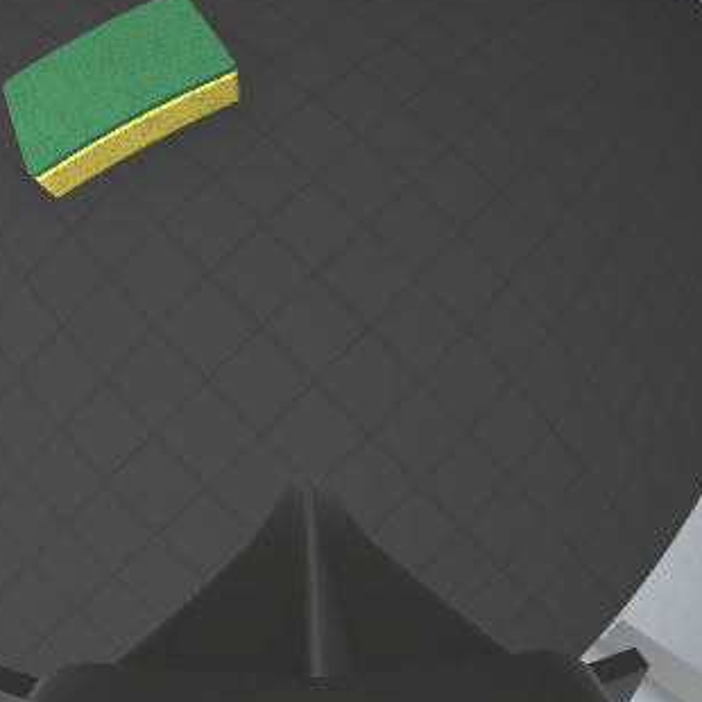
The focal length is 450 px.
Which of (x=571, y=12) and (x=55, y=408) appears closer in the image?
(x=55, y=408)

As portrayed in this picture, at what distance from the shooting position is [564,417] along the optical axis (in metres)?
0.230

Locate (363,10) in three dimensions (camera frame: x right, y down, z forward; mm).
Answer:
(15, -215, 230)

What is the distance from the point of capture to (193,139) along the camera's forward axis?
20.8 cm

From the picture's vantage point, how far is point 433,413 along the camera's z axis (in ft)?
0.714

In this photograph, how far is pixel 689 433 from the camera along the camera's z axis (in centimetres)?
24.6

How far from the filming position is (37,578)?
0.179 m

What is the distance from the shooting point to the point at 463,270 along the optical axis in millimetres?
225

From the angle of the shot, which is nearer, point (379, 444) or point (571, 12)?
point (379, 444)

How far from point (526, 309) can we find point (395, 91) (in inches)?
5.54

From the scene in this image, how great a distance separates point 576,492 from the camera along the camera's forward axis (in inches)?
9.00

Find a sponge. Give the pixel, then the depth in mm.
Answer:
[118, 91], 171 mm

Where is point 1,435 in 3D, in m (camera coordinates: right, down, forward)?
(-0.180, 0.046, 0.182)

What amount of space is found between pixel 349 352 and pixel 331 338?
1.1cm

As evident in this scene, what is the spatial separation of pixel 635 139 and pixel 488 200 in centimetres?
15.0

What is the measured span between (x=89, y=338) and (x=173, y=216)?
0.074 metres

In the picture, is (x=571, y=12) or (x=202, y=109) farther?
(x=571, y=12)

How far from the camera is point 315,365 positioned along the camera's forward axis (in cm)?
21.0
